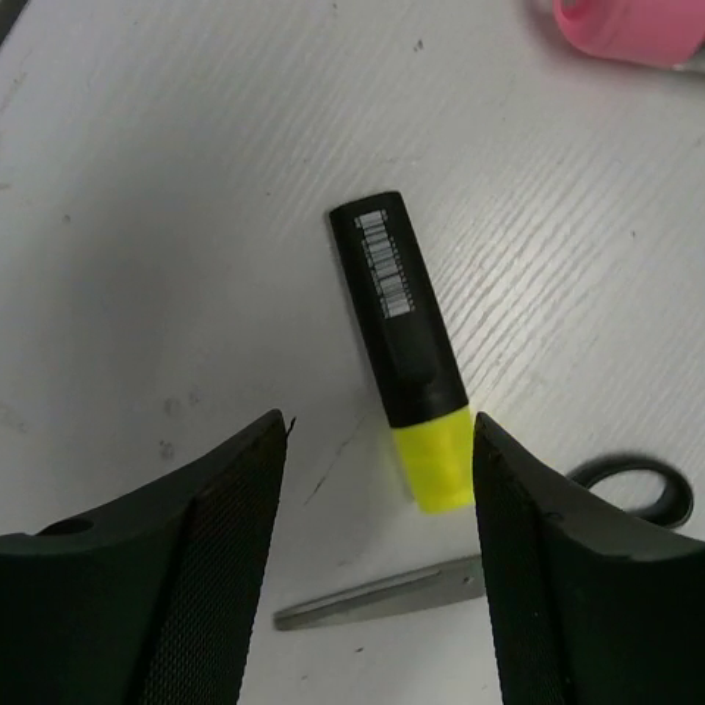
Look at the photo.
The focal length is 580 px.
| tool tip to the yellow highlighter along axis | 3.6 centimeters |
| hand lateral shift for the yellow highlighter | 0.9 centimeters right |
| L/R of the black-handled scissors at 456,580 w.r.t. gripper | right |
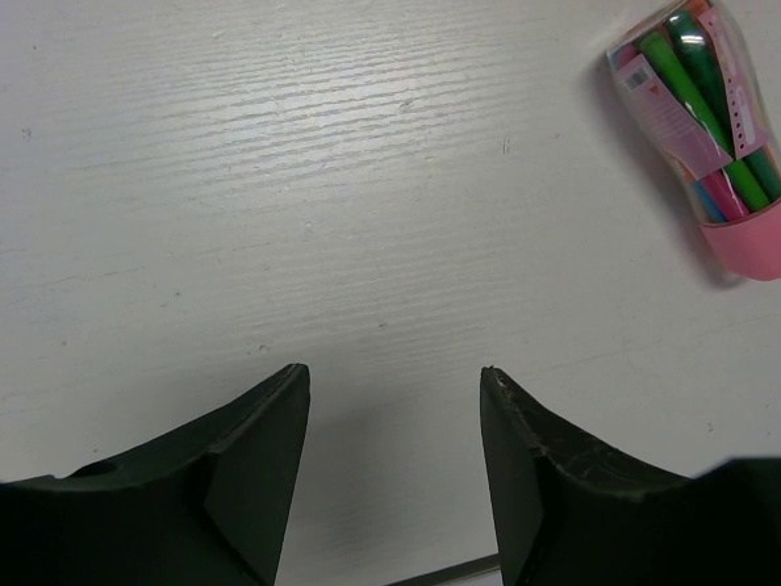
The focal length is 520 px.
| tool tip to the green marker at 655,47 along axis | 13.1 centimeters |
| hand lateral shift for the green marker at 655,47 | 10.1 centimeters right |
